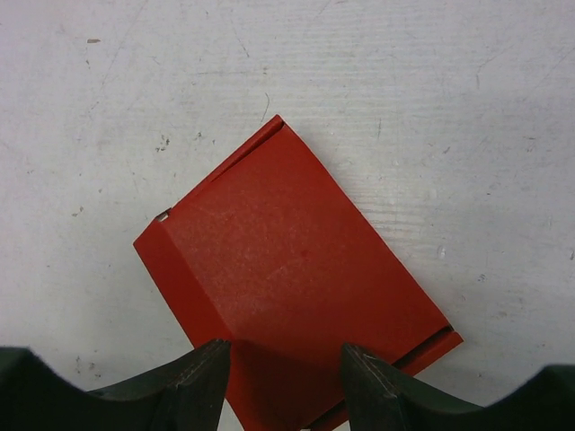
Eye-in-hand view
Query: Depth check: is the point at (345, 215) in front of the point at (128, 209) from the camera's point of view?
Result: yes
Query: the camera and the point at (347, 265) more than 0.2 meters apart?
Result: no
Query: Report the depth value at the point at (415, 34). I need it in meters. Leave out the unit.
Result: 0.19
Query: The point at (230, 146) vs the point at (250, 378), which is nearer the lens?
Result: point at (250, 378)
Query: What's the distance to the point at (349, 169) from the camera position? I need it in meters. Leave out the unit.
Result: 0.19
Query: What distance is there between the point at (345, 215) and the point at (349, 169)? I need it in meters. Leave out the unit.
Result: 0.04
